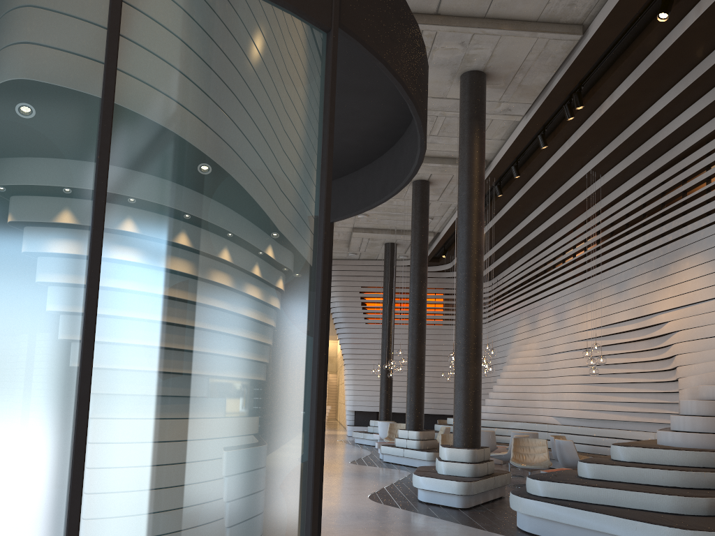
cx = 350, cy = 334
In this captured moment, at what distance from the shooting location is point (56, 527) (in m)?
1.33

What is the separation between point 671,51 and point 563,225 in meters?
6.43

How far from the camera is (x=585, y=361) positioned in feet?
41.8

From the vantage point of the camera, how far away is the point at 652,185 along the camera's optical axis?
1040 cm

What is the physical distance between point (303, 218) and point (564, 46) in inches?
307

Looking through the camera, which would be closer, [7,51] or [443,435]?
[7,51]

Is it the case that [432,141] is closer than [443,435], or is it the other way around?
[443,435]

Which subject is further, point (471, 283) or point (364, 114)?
point (471, 283)

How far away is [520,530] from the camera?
21.1 ft

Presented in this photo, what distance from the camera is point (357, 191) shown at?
384cm

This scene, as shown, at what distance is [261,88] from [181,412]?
0.89m

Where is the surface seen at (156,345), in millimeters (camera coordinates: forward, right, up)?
(1459, -460, -27)

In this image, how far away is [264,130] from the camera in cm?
167

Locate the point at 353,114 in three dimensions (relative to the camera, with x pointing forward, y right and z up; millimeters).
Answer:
(3101, 17, 1108)

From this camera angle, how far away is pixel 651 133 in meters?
9.59

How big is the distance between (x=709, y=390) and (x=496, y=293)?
12915 millimetres

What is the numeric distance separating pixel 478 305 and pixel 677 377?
3.56 metres

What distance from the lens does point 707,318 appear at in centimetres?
866

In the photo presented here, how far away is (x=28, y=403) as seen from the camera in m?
1.33

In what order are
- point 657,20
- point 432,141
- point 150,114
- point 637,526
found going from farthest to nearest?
point 432,141
point 657,20
point 637,526
point 150,114

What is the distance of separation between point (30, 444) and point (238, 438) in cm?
47

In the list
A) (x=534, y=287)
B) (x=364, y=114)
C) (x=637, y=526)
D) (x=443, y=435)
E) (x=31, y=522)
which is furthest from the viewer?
(x=534, y=287)

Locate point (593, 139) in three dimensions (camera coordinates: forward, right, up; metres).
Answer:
(10.28, 4.07, 3.26)
